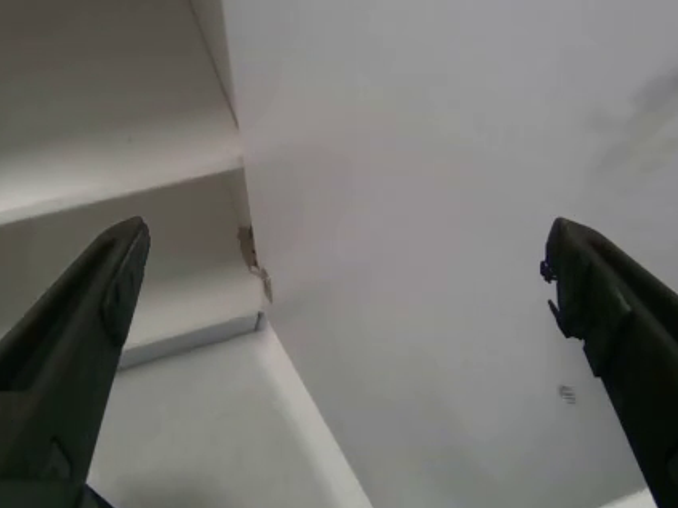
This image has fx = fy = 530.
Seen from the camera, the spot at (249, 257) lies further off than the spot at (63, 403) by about 57 centimeters.
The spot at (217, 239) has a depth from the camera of 75 centimeters.
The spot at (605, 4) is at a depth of 13 centimeters.
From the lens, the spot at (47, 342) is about 8 centimeters away.
